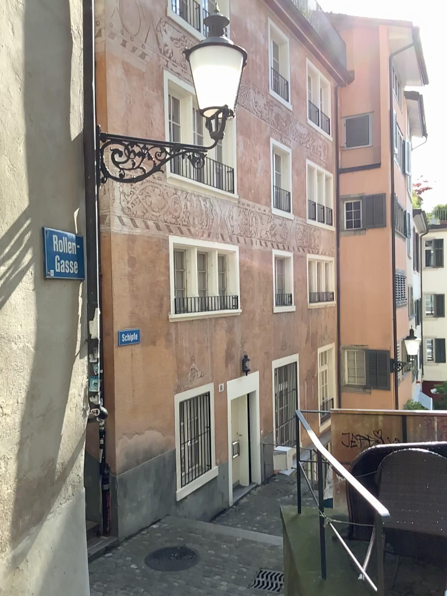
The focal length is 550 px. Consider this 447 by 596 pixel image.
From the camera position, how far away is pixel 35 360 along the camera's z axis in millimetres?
3176

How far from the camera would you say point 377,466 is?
3.44m

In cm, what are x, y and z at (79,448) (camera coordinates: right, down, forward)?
(-98, 103, 378)

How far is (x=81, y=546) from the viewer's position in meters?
3.83

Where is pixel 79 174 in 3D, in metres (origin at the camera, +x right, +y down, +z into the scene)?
(-0.98, -0.84, 3.77)

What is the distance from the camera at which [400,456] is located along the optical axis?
11.0 feet

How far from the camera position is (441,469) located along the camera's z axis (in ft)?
10.5

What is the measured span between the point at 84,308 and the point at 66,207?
2.27 ft

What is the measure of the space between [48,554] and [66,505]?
33cm

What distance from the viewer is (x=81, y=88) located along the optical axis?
3.72 m

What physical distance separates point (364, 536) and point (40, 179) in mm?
3345

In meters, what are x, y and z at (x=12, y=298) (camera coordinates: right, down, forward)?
(-1.12, 0.00, 2.94)

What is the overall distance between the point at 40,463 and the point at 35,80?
2.25 metres

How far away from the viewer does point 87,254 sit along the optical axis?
12.4ft

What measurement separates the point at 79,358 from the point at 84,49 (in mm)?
2067

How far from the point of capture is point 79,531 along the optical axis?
149 inches

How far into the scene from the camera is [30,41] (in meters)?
3.18
